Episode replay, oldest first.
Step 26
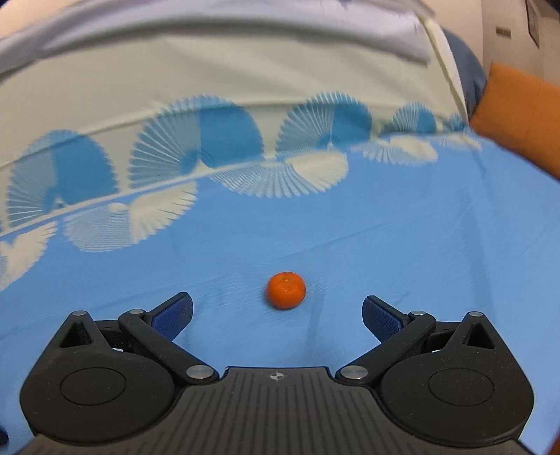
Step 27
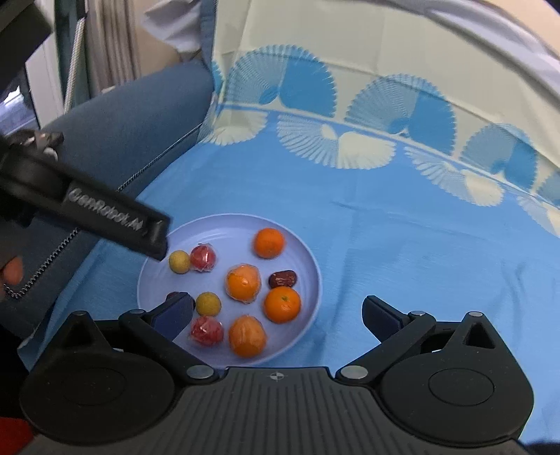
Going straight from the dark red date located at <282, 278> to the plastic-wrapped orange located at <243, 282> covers 4.5 cm.
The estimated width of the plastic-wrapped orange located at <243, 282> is 3.8 cm.
